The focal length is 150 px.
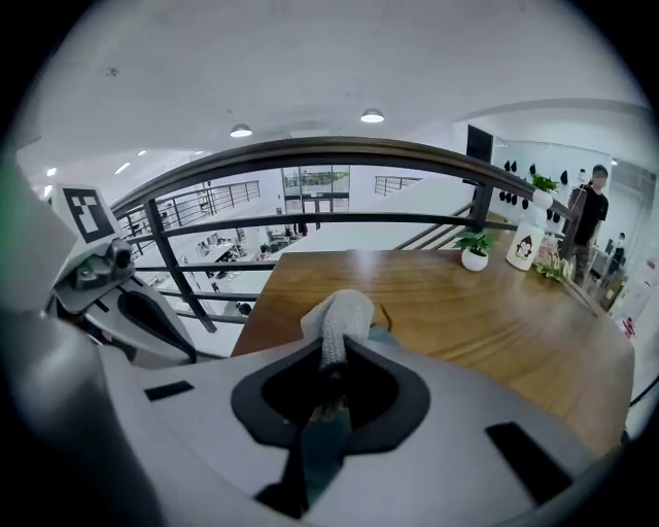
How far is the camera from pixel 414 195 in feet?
6.183

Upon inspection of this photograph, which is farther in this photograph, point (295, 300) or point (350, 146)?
point (350, 146)

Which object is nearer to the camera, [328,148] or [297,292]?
[297,292]

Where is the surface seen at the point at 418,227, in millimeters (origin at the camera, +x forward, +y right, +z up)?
(2100, 1253, 501)

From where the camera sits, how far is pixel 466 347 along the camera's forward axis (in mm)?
149

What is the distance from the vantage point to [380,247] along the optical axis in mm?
2235

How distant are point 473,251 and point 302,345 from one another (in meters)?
0.384

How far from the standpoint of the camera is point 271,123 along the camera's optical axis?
3.539 meters

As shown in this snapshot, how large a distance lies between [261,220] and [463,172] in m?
0.703

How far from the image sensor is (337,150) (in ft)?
1.196

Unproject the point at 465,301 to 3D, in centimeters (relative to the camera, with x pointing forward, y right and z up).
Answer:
(21.7, 22.8, -6.7)

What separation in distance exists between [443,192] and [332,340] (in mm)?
2592

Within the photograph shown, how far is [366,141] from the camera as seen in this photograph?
35.8 centimetres

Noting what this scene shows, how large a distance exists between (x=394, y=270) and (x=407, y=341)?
16.1cm

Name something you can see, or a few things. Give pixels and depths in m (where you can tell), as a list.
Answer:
- person (593,221)
- white bottle (524,247)
- small potted plant (476,252): 0.272 m
- cloth (339,314): 0.114 m

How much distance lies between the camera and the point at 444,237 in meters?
2.136

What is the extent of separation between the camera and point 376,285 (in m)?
0.266

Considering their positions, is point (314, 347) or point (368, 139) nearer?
point (314, 347)
